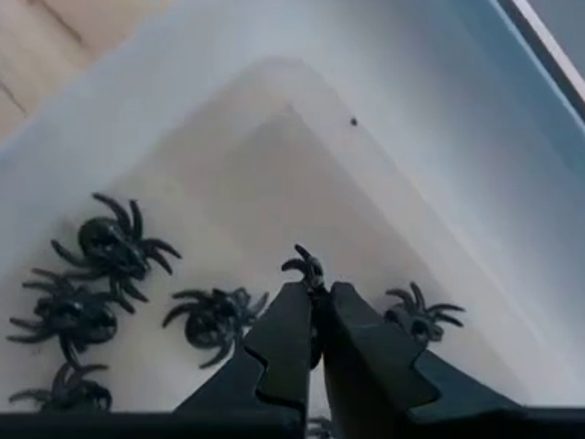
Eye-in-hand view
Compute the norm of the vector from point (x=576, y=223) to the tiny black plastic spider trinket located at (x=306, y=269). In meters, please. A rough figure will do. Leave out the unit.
0.11
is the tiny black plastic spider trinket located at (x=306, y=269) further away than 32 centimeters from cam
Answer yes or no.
no
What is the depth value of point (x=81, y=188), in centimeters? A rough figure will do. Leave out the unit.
15
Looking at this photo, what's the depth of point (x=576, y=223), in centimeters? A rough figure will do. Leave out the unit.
19
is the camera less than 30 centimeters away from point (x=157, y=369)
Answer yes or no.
yes
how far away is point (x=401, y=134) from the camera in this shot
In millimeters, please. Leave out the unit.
170
